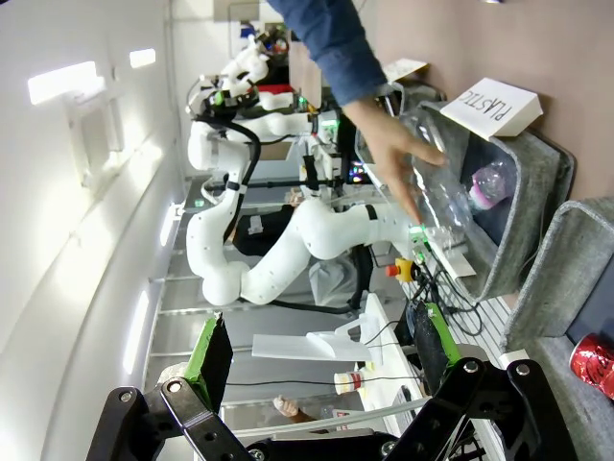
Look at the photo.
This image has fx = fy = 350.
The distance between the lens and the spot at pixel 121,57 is 288.3cm.
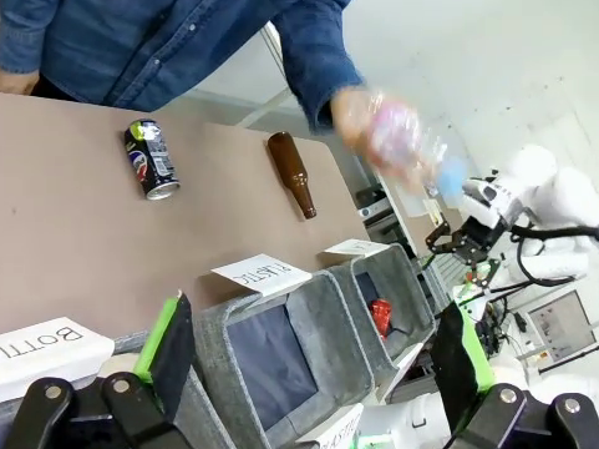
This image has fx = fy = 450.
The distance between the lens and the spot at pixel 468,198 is 79.2cm.
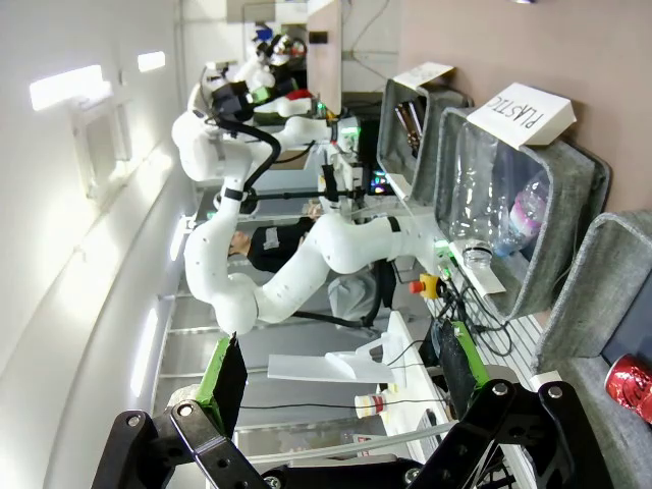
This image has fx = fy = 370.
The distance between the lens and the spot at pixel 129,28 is 283.4cm.
